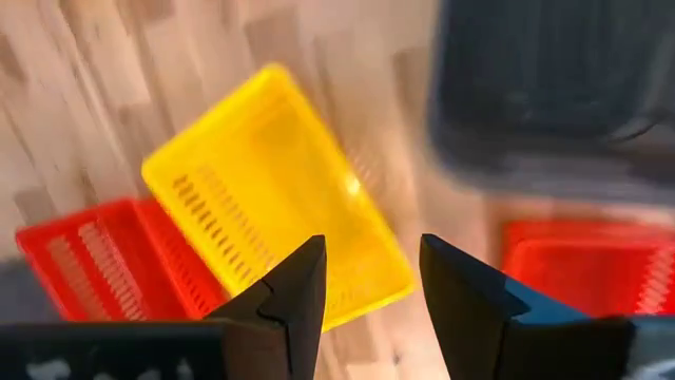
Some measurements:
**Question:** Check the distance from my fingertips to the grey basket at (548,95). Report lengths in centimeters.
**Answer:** 17.6

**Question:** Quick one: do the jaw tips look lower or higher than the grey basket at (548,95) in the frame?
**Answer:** lower

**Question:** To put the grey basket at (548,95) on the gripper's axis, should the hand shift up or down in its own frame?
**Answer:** up

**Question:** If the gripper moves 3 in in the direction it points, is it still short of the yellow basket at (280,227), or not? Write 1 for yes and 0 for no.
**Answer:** 1

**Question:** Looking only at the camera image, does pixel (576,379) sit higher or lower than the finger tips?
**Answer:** lower

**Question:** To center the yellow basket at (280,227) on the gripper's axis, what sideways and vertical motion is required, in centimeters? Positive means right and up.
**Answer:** -5.9, -6.5

